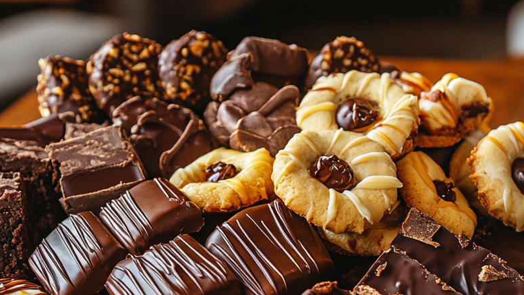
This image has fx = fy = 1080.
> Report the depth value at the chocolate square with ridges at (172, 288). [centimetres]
42.2cm.
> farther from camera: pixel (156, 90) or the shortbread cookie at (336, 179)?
Pixel (156, 90).
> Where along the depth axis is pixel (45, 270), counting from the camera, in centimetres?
45.6cm.
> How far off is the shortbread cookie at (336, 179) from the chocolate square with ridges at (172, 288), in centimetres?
8.6cm.
